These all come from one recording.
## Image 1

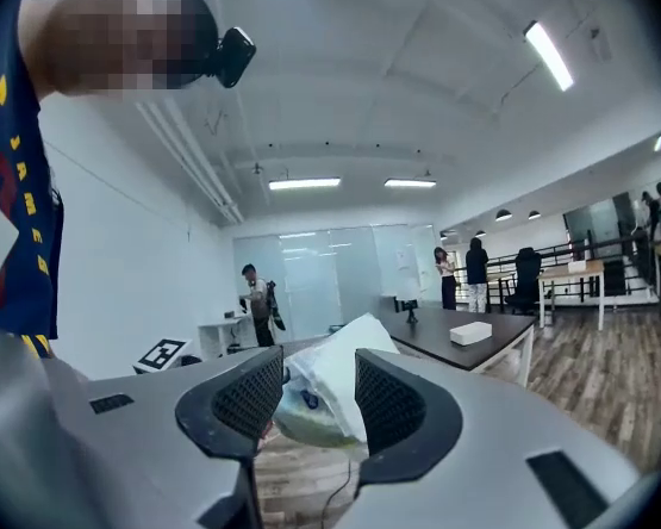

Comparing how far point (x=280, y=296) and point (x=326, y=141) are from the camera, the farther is point (x=280, y=296).
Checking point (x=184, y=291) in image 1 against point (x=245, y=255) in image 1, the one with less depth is point (x=184, y=291) in image 1.
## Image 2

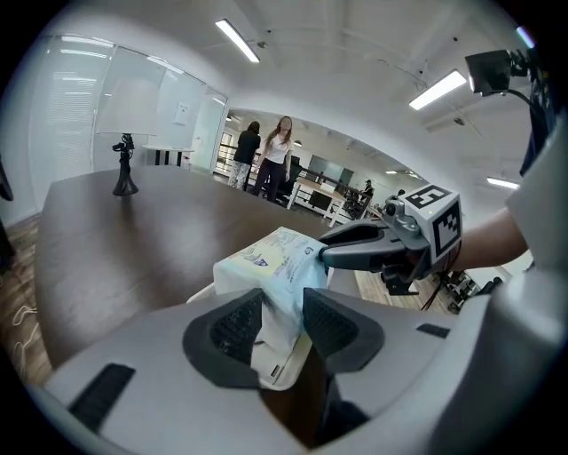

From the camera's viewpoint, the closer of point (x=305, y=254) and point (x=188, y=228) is point (x=305, y=254).
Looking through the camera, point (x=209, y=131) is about 302 cm away.
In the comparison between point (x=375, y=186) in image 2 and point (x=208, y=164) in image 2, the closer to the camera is point (x=208, y=164) in image 2.
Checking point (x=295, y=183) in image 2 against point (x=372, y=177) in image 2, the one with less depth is point (x=295, y=183) in image 2.
